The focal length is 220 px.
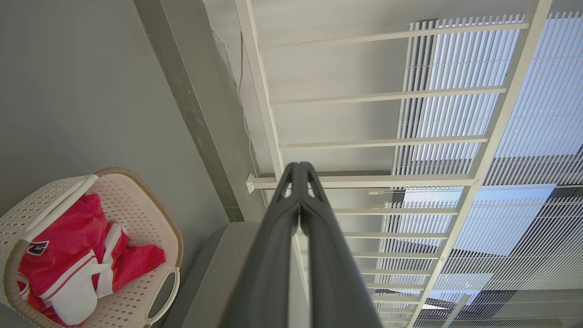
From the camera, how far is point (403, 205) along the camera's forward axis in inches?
44.28

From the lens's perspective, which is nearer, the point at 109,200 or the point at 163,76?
the point at 109,200

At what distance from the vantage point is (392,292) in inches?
58.00

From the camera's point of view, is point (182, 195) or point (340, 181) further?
point (340, 181)

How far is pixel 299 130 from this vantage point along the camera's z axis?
1149mm

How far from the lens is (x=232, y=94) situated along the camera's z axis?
93.7 centimetres

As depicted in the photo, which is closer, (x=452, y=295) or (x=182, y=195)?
(x=182, y=195)

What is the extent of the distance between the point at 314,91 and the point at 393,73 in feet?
1.12

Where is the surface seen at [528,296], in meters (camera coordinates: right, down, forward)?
(1.834, 1.077, 1.553)

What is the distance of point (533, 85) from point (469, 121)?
12.74 inches

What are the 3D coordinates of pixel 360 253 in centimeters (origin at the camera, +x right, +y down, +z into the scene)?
(41.1, 56.8, 129.3)

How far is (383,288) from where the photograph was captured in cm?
144.0

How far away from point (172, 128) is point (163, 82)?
0.446ft

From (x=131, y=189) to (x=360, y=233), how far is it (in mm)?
1115

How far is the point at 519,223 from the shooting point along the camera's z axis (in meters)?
1.18

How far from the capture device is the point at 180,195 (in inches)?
27.51

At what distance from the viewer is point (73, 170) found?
403 millimetres

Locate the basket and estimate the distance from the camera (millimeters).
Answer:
(150, 218), 448 millimeters
